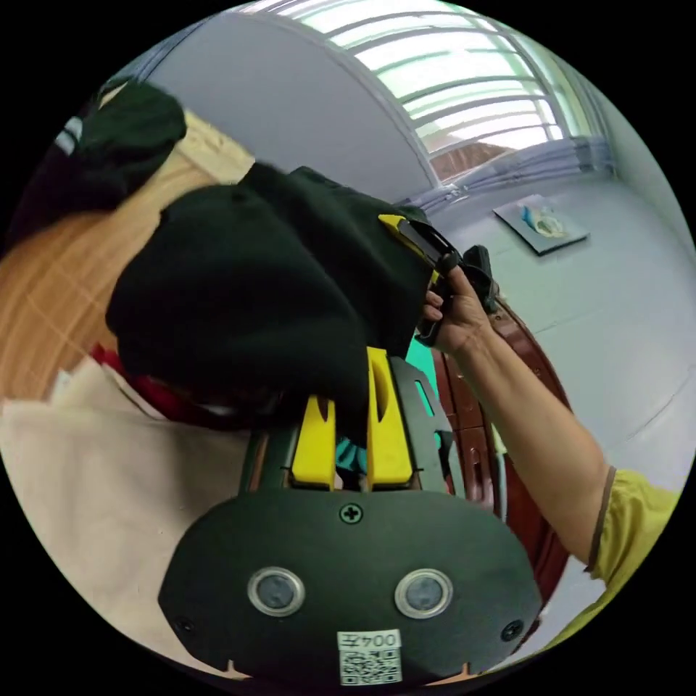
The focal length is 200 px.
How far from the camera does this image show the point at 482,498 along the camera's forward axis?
27.9 cm

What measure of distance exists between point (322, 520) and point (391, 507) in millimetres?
19

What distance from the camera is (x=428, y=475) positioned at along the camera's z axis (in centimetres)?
6.0

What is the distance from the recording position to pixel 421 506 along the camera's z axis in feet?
0.152

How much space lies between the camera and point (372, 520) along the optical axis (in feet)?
0.145

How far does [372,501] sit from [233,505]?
0.134ft

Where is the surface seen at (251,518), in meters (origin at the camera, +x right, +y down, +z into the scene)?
(-0.027, 0.045, 0.042)

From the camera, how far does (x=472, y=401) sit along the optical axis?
0.387 meters

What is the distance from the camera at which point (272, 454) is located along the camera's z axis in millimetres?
67

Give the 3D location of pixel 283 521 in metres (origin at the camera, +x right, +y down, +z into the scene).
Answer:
(-0.018, 0.044, 0.043)

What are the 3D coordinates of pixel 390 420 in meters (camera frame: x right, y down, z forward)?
(0.016, 0.026, 0.079)

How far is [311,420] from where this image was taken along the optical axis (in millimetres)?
79

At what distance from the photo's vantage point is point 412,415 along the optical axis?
0.265ft

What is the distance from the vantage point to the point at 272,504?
0.046 m
